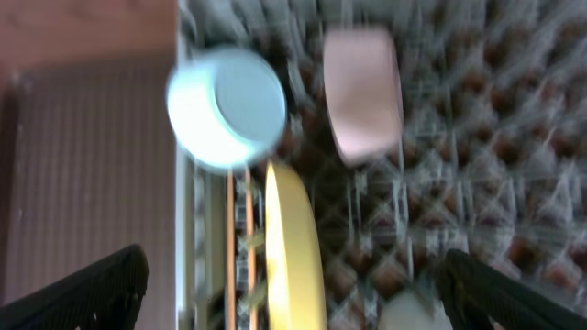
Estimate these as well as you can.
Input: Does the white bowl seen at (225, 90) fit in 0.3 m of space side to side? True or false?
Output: True
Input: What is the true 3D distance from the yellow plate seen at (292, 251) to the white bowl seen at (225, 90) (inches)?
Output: Straight-line distance, the yellow plate seen at (292, 251) to the white bowl seen at (225, 90): 6.2 in.
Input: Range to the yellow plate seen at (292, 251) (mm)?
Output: The yellow plate seen at (292, 251) has a depth from the camera of 160 mm.
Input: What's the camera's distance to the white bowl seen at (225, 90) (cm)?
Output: The distance from the camera to the white bowl seen at (225, 90) is 25.5 cm.
